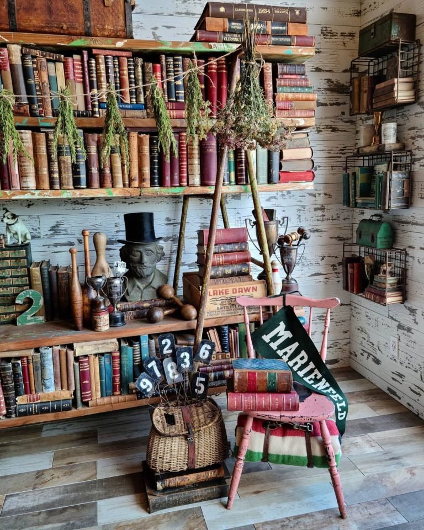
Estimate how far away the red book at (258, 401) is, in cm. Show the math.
Edges: (227, 402), (299, 401)
Actual size: about 27.7 cm
Size in pixels = sqrt((299 - 227)^2 + (402 - 401)^2) = 72 px
Focal length: about 450 px
Distance = focal length * actual size / size in pixels = 450 * 27.7 / 72 = 173.1 cm
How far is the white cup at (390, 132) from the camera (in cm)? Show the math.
Edges: (389, 122), (389, 144)
Actual size: about 11.8 cm
Size in pixels = 144 - 122 = 22 px
Distance = focal length * actual size / size in pixels = 450 * 11.8 / 22 = 241.4 cm
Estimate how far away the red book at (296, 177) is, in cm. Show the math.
Edges: (279, 177), (314, 176)
Actual size: about 18.9 cm
Size in pixels = sqrt((314 - 279)^2 + (177 - 176)^2) = 35 px
Distance = focal length * actual size / size in pixels = 450 * 18.9 / 35 = 243.0 cm
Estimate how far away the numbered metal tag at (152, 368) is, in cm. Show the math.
Edges: (145, 360), (163, 379)
Actual size: about 11.5 cm
Size in pixels = sqrt((163 - 145)^2 + (379 - 360)^2) = 26 px
Distance = focal length * actual size / size in pixels = 450 * 11.5 / 26 = 199.0 cm
